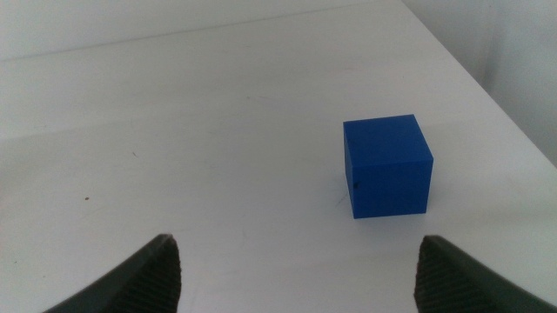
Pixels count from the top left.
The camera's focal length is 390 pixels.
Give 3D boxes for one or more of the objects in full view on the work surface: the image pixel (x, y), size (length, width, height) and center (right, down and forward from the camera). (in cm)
1. blue cube: [389, 161], [5.2, 4.6, 5.2], [7.4, 1.0, 28.1] cm

